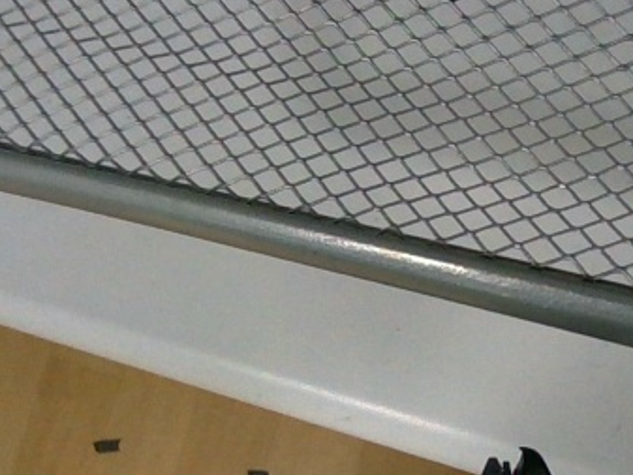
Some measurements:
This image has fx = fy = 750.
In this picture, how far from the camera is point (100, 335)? 22.3 cm
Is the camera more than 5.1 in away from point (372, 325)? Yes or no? yes
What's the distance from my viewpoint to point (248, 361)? 20.3 cm
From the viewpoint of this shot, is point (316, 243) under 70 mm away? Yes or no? no
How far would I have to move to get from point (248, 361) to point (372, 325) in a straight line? 3.6 cm
